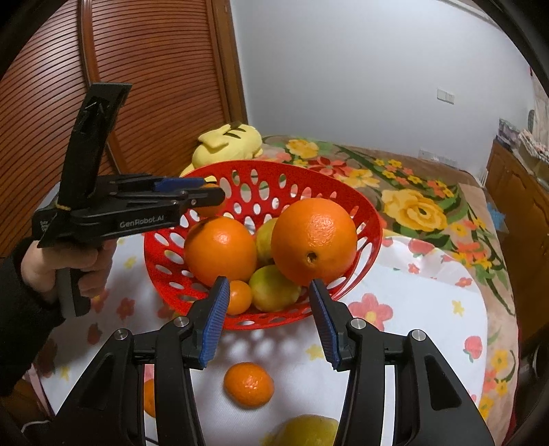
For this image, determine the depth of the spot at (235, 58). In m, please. 1.574 metres.
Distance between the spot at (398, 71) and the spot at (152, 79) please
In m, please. 1.756 metres.
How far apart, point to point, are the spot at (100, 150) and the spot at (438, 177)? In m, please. 1.299 metres.
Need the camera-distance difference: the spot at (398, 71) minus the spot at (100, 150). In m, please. 1.027 metres.
